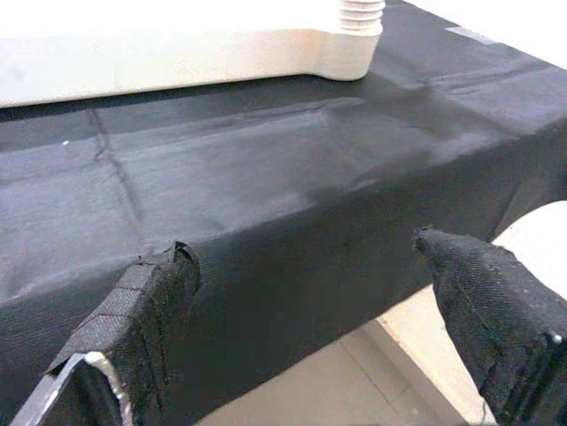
Question: In three-dimensional space, how far apart are point (420,201) and point (460,44) (centimeters)? Reply in plain English.
Answer: About 28.4 cm, straight-line.

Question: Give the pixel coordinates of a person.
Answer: I can't tell, because I don't see any person.

Question: Where in the image do you see a black cloth, and how far from the camera (in centimeters)?
Answer: (221,203), 16.5 cm

